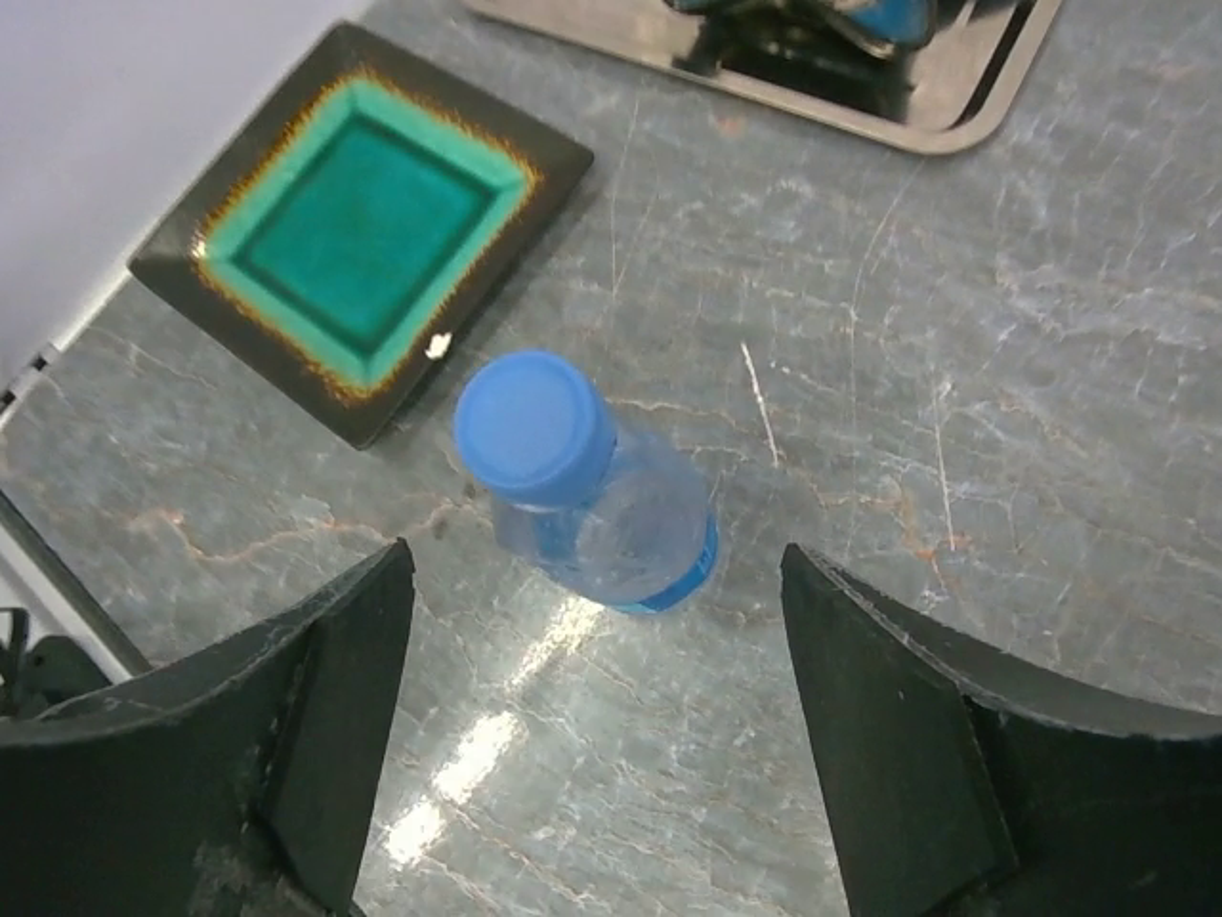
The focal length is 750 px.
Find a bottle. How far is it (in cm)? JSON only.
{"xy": [579, 501], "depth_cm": 16.8}
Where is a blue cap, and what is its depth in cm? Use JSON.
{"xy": [531, 421], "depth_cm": 15.8}
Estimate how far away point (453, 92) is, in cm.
43.9
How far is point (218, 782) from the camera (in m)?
0.073
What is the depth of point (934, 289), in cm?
37.7
